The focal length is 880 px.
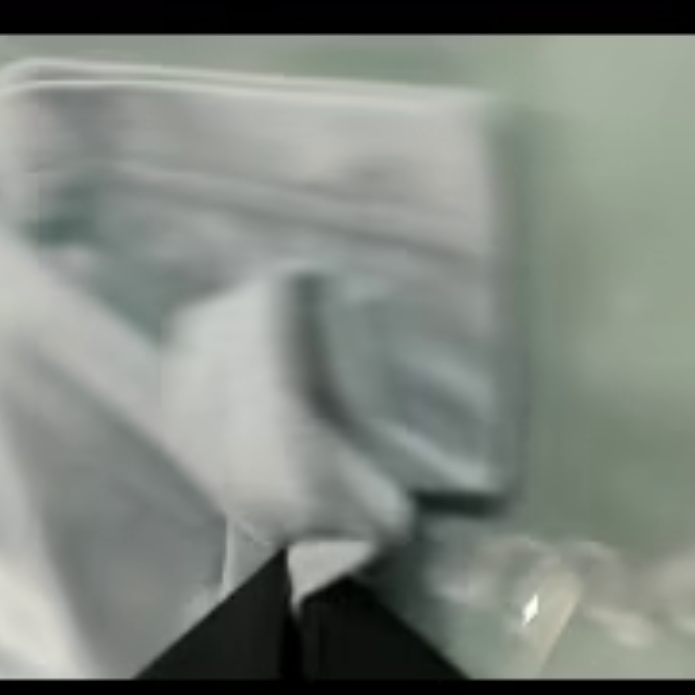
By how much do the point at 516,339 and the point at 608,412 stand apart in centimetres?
1.6

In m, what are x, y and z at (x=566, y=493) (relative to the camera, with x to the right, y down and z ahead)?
(0.032, 0.022, 0.132)

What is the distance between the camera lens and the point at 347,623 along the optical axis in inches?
5.80

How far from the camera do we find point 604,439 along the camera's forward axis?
12.5 centimetres

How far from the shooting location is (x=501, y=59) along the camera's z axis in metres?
0.114

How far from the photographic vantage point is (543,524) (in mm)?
137

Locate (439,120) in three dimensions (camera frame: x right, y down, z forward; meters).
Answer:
(0.012, -0.031, 0.123)

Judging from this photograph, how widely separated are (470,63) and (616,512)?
0.214 ft

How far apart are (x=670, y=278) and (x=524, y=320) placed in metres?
0.021

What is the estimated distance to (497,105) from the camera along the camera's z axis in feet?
0.383

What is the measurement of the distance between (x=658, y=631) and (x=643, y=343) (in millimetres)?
45

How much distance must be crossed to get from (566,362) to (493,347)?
1.1 centimetres

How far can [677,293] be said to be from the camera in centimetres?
11.1

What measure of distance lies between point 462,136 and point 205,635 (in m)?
0.088

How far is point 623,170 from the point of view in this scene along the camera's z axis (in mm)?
110

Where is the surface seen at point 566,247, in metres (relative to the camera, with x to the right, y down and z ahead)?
(0.028, -0.013, 0.118)

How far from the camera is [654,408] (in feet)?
0.390

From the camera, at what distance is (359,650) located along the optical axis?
0.456ft
